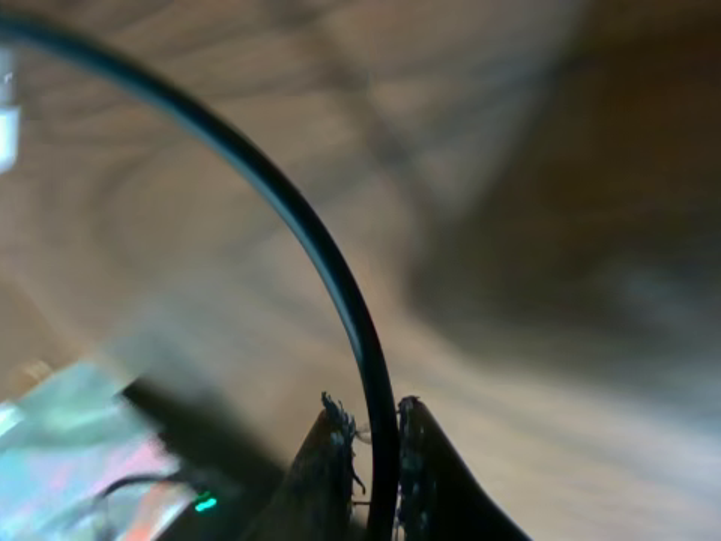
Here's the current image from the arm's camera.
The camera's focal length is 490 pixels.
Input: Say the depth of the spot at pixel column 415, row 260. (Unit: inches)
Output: 3.6
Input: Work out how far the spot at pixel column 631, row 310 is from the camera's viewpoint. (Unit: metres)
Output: 0.068
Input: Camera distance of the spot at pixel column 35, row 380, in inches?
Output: 28.8
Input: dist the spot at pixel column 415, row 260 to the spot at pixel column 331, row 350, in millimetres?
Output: 57
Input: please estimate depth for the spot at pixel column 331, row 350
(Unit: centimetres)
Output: 13.9
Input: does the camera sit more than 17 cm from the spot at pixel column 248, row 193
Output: No
